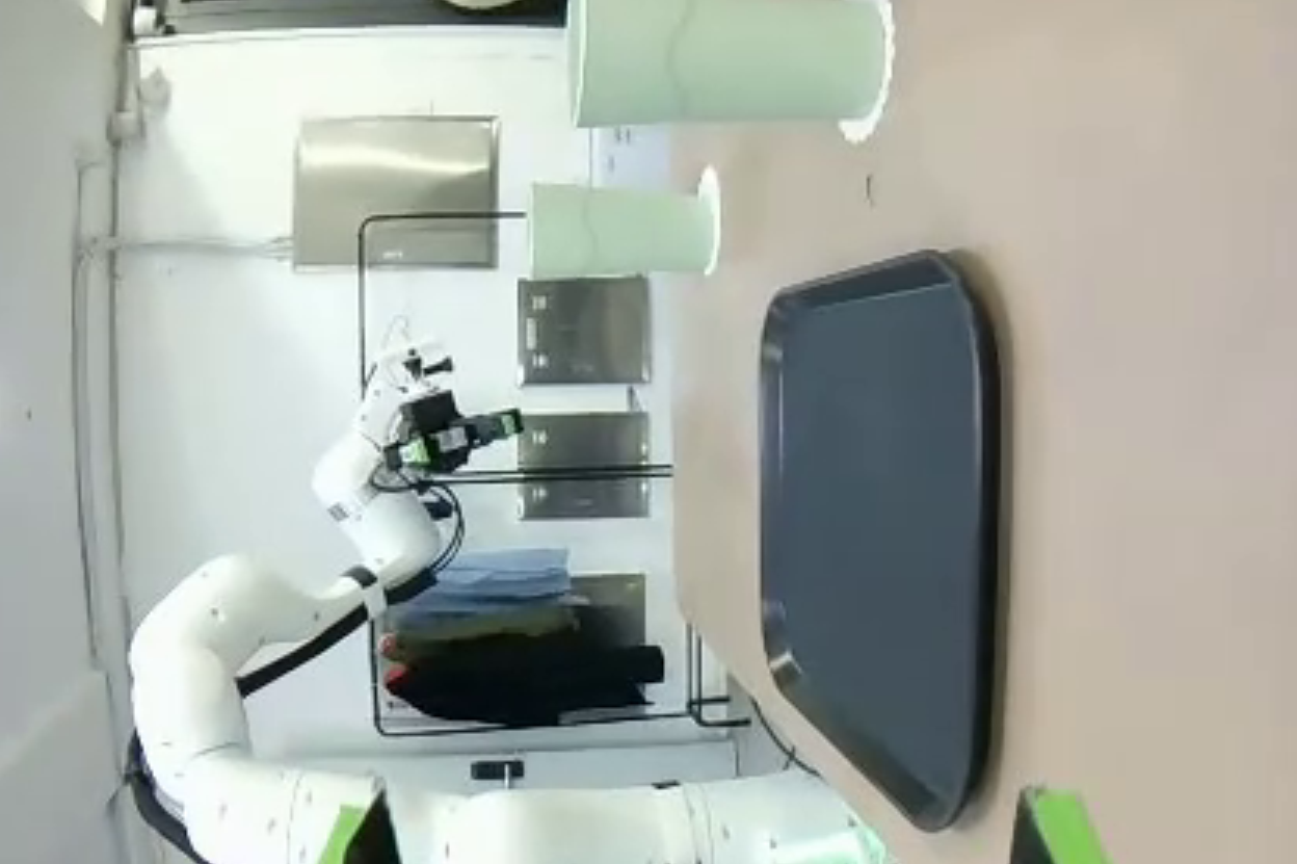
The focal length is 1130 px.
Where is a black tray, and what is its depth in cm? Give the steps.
Position in the image: (880, 369)
Endpoints: (883, 263), (883, 790)
Size in pixels = 790 - 263 = 527 px
Actual size ≈ 26.4 cm
Distance = focal length * actual size / size in pixels = 1130 * 26.4 / 527 = 56.6 cm
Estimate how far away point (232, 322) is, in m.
4.18
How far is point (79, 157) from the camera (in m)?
3.67
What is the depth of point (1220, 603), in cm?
30.9
